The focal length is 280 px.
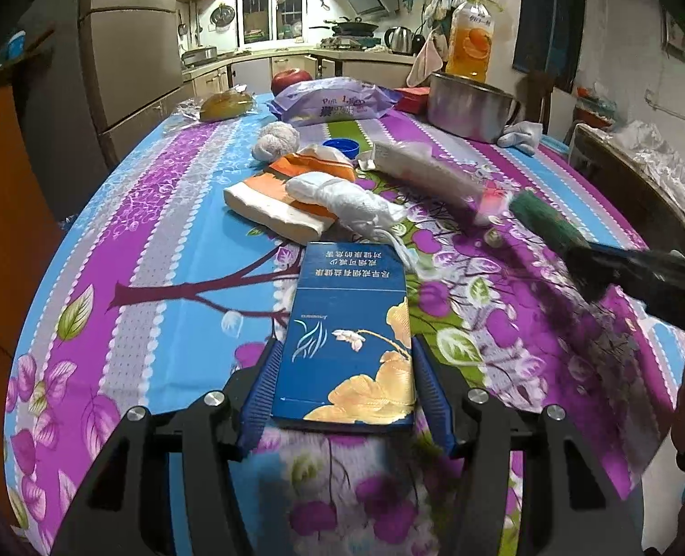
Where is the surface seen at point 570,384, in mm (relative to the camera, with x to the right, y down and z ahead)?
(137, 65, 116)

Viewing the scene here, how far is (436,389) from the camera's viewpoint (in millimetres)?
81

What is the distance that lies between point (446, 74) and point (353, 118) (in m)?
0.202

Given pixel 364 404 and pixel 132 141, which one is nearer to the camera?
pixel 364 404

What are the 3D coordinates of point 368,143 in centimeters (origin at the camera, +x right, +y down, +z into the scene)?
(3.0, -16.2, 30.6)

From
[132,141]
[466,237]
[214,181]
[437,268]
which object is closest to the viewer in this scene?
[437,268]

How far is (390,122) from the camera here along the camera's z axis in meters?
0.371

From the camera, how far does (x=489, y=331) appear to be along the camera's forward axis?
0.143 metres

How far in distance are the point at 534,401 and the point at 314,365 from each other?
0.120m

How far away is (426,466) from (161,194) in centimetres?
31.5

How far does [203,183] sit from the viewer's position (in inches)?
9.56

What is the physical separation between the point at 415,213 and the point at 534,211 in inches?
3.73

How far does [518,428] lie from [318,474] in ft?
0.266

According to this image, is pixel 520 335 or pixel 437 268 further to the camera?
pixel 437 268

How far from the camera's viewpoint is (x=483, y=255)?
0.185 metres

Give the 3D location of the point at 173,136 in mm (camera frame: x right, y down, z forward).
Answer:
(-285, -237, 359)

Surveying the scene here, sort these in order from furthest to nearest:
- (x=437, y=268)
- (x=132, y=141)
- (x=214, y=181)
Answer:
(x=132, y=141) > (x=214, y=181) > (x=437, y=268)

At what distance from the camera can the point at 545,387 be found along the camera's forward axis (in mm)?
117

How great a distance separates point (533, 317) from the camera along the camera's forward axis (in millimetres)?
149

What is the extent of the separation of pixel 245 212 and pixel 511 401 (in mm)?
211

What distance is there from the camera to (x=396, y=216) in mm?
151

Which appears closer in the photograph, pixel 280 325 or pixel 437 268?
pixel 280 325

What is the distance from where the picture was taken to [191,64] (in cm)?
177.5
